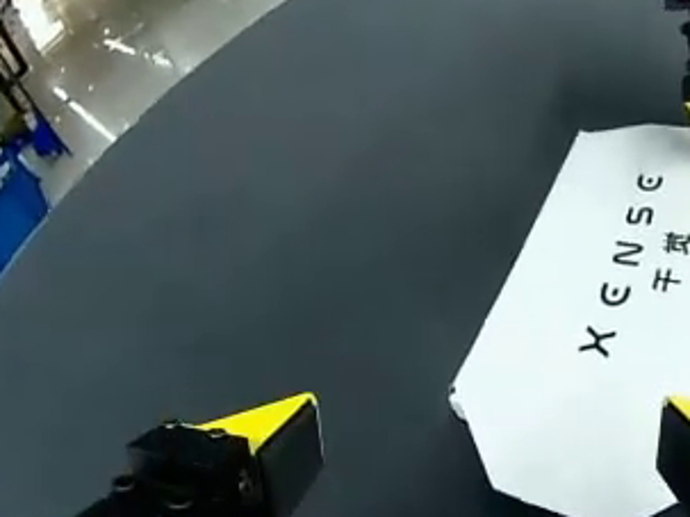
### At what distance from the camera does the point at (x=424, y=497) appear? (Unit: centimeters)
Approx. 23.5 cm

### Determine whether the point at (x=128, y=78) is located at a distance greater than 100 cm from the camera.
Yes

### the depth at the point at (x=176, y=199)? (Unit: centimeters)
Approx. 43.2 cm

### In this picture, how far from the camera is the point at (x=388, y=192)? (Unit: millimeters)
Approx. 355 mm

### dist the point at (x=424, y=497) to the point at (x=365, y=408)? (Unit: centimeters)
Approx. 6.2 cm

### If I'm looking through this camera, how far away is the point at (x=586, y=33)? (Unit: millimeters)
Approx. 399 mm

